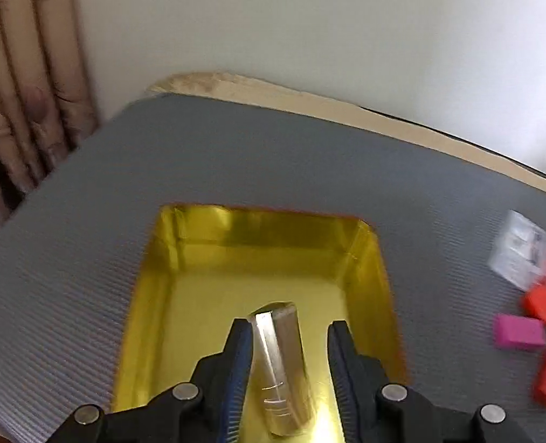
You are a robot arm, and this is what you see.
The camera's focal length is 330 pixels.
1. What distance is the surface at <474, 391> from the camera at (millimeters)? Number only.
218
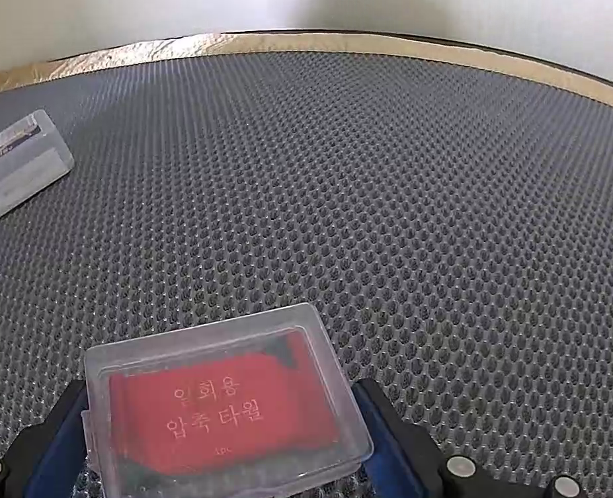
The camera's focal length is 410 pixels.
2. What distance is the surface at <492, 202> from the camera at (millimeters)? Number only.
189
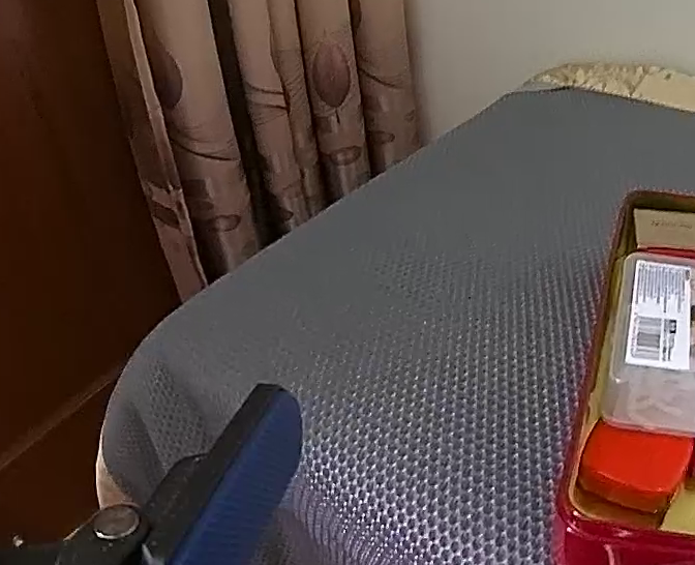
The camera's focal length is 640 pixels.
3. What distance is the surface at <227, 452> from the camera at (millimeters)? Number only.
99
